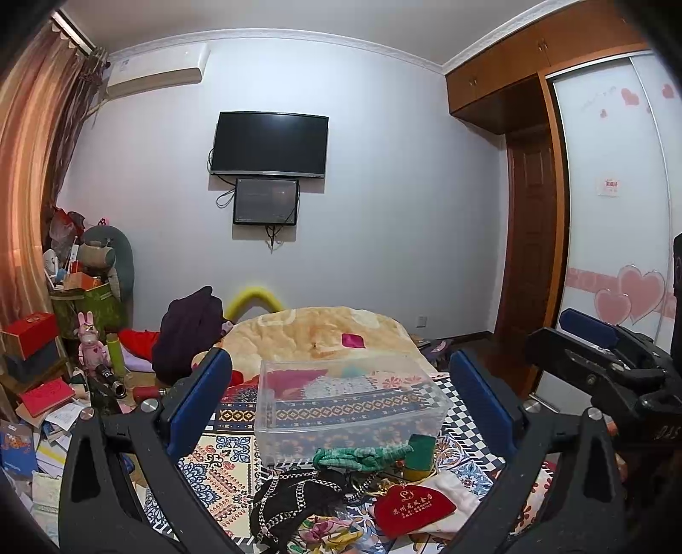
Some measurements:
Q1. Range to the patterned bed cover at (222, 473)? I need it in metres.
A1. 0.23

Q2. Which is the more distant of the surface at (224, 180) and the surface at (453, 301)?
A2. surface at (453, 301)

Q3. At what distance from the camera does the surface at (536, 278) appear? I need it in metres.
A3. 1.75

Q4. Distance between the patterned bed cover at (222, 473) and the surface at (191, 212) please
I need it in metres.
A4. 1.60

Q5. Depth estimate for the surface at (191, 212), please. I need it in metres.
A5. 1.45

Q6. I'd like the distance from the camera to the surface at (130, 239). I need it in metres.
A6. 1.34

